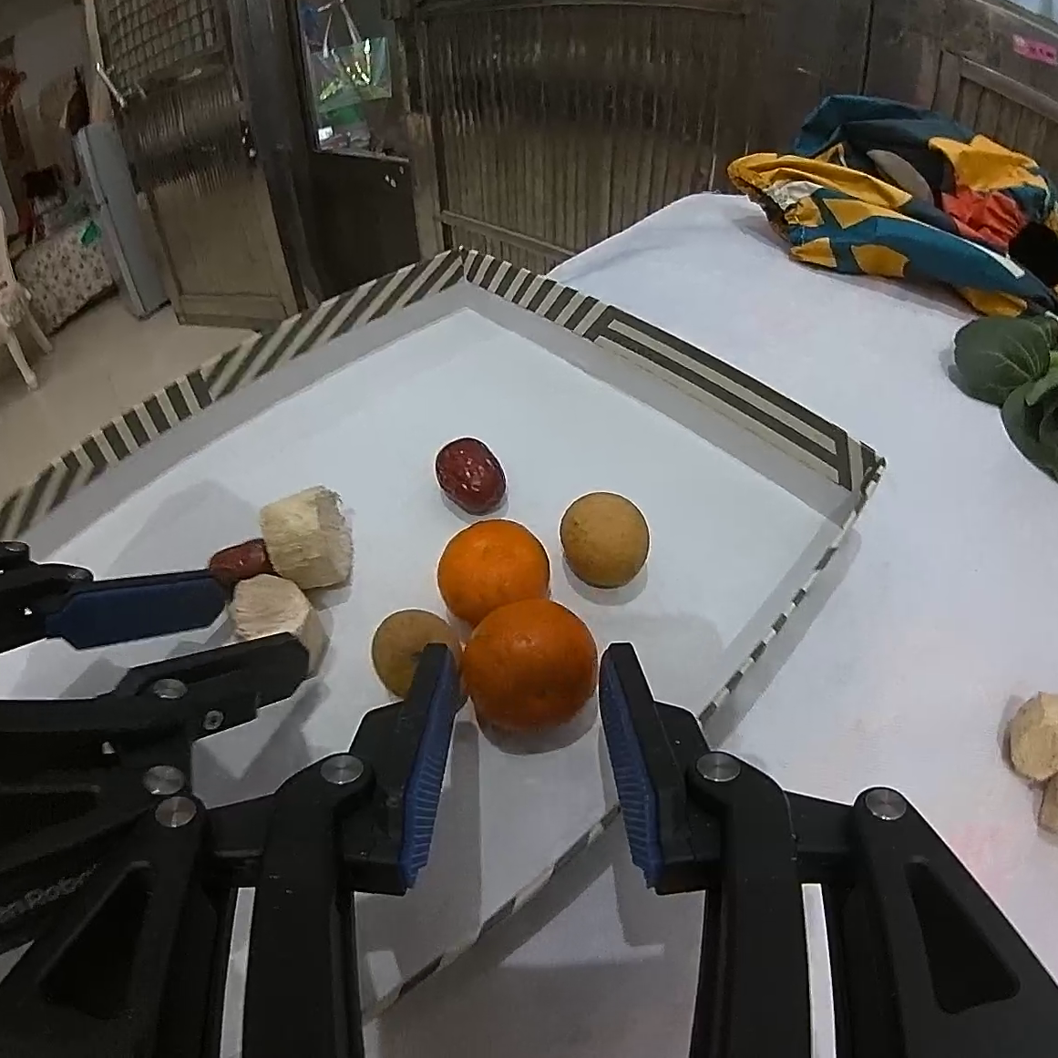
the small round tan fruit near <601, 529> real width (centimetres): 2.6
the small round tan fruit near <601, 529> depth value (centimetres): 15.6
